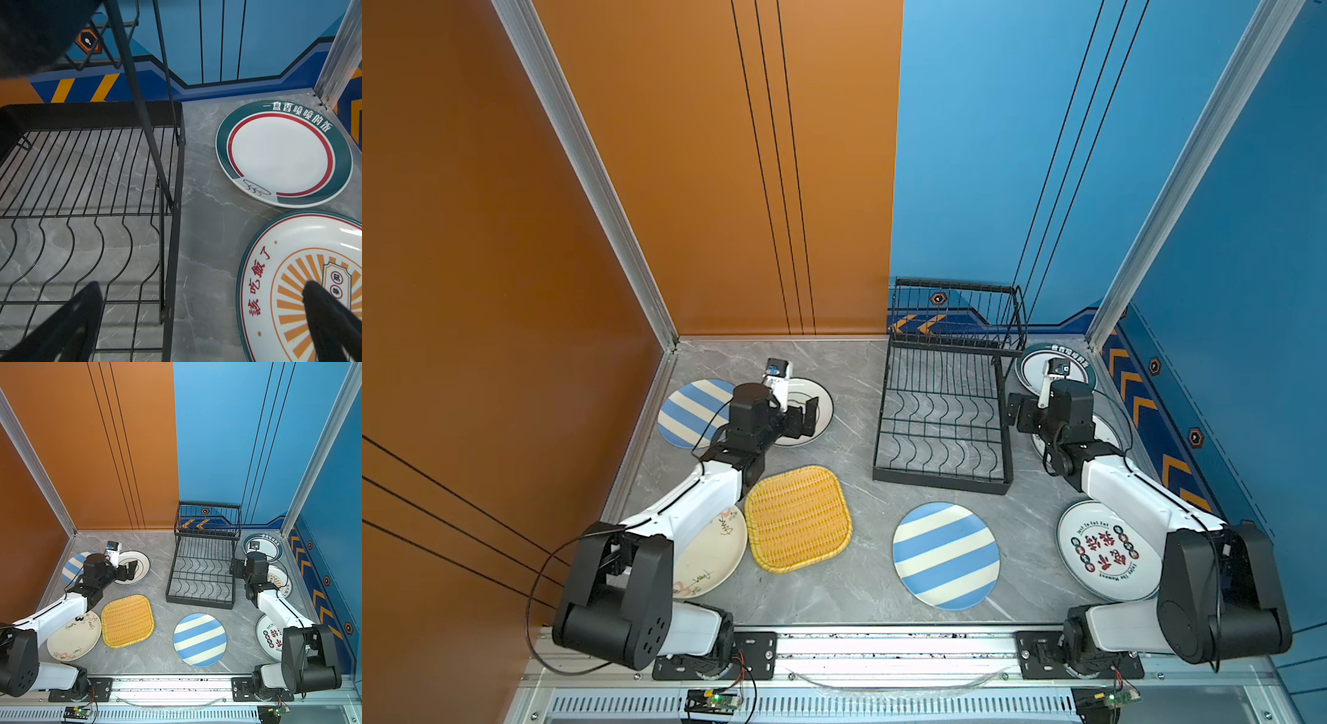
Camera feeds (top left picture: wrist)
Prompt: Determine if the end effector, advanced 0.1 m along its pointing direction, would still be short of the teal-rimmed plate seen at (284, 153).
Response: Yep.

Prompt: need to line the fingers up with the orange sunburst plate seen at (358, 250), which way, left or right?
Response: Right.

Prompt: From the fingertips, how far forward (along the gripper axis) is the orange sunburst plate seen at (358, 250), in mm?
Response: ~117 mm.

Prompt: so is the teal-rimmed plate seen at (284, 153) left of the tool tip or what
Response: Nope.

